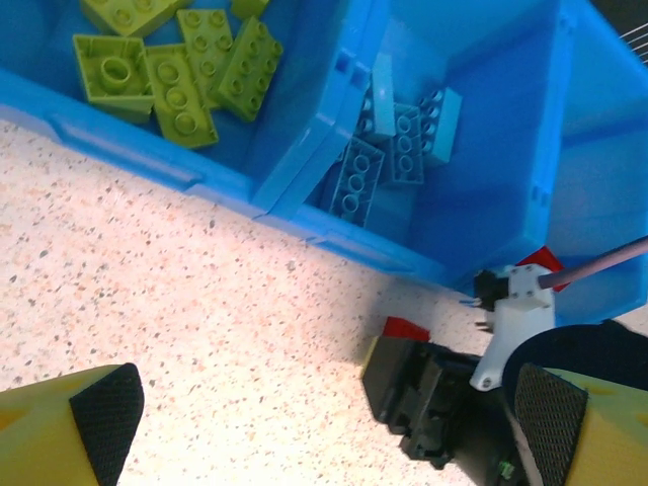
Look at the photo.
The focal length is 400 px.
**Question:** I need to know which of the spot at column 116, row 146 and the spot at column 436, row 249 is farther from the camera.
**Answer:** the spot at column 436, row 249

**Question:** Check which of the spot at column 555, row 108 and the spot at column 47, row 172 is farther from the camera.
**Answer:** the spot at column 555, row 108

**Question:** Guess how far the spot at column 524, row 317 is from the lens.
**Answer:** ~0.222 m

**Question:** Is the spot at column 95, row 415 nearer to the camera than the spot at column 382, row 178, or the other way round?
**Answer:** the spot at column 95, row 415

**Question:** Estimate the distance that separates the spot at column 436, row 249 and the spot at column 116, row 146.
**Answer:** ~0.227 m

